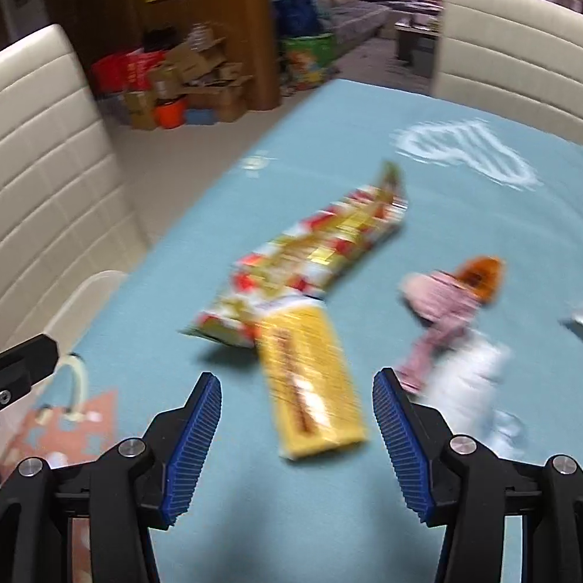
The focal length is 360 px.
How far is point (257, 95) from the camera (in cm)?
207.6
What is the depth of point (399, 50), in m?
2.621
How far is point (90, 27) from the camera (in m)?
1.969
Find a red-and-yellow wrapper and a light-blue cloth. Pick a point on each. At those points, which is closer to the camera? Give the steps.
Red-and-yellow wrapper: pixel (314, 251), depth ≈ 23.2 cm
Light-blue cloth: pixel (278, 548), depth ≈ 14.2 cm
Compare the depths: 14.2 < 23.2
Answer: light-blue cloth
